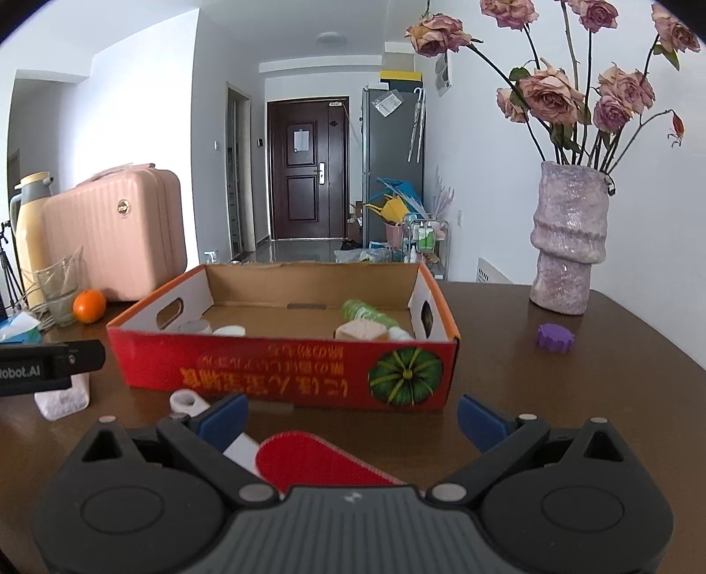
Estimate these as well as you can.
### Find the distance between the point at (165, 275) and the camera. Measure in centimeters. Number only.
51

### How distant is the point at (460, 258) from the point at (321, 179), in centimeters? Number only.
332

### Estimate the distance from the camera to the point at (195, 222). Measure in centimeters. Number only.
257

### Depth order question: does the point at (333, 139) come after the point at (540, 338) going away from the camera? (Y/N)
Y

